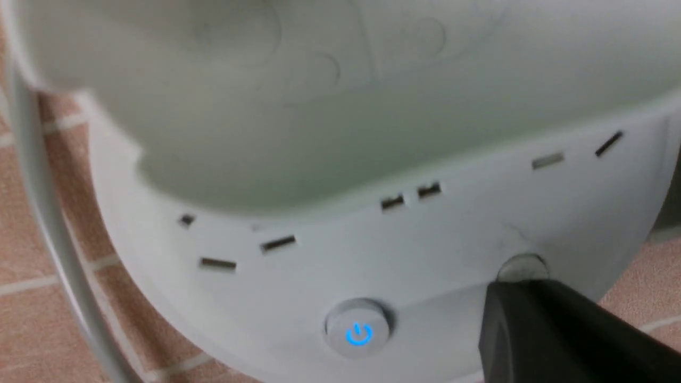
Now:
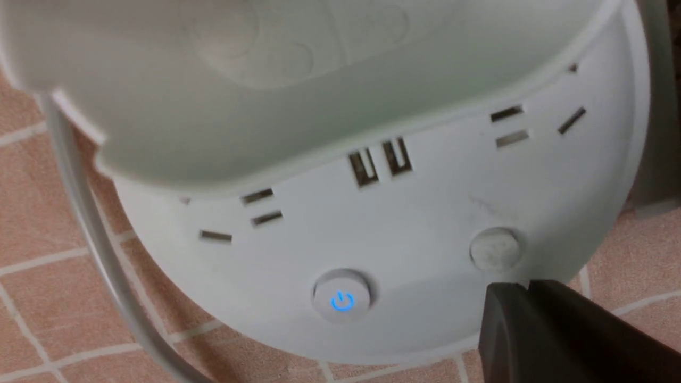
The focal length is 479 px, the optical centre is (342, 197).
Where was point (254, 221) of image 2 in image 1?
[263, 247]
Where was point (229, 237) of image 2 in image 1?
[232, 264]
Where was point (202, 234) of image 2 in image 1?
[202, 261]
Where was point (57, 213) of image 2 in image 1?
[20, 235]
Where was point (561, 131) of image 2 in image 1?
[597, 153]
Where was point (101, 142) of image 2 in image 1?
[137, 154]
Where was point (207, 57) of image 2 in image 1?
[220, 60]
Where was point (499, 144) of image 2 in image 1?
[535, 166]
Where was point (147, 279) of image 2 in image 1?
[123, 311]
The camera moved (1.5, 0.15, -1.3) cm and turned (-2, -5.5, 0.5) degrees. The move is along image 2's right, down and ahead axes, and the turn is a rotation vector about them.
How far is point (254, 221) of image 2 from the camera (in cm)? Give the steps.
Same point in image 1: (263, 247)
Lens distortion: small
Without the rotation = (263, 247) rotated by (2, 5.5, -0.5) degrees = (310, 230)
Parallax in x = 310 - 254 = 56 px
Pixels from centre = 310 - 342 = -32 px
Depth = (focal length · move right - pixels from centre · move ahead) / parallax = (479 · 1.5 - (-32) · (-1.3)) / 56 = (718.5 - 41.6) / 56 = 676.9 / 56 = 12.1 cm
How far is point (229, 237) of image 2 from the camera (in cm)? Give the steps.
Same point in image 1: (232, 264)
Lens distortion: small
Without the rotation = (232, 264) rotated by (2, 5.5, -0.5) degrees = (280, 247)
Parallax in x = 280 - 229 = 51 px
Pixels from centre = 280 - 342 = -62 px
Depth = (focal length · move right - pixels from centre · move ahead) / parallax = (479 · 1.5 - (-62) · (-1.3)) / 51 = (718.5 - 80.6) / 51 = 637.9 / 51 = 12.5 cm
